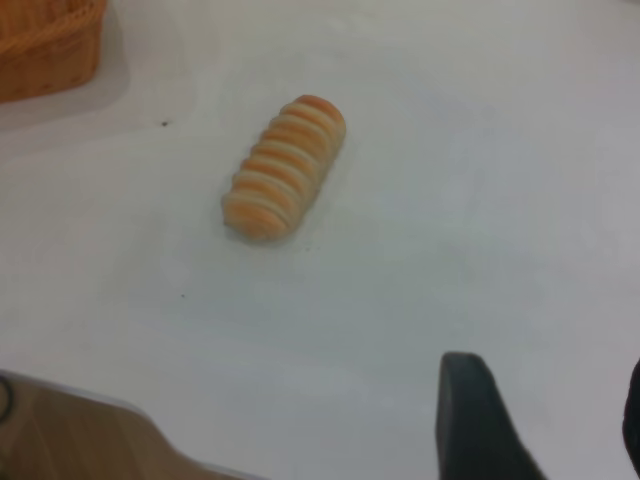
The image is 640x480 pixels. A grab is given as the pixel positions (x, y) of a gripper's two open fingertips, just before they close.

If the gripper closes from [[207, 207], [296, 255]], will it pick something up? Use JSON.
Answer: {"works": false, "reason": "off_balance"}

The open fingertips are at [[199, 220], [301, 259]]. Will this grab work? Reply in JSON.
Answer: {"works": false, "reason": "slips"}

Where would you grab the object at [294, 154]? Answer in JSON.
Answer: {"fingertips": [[243, 154], [331, 192]]}

